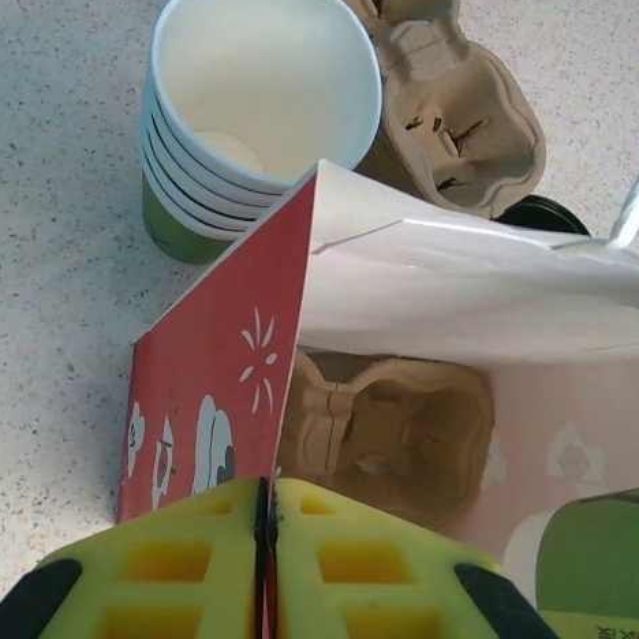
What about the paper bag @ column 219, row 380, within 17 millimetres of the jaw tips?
No.
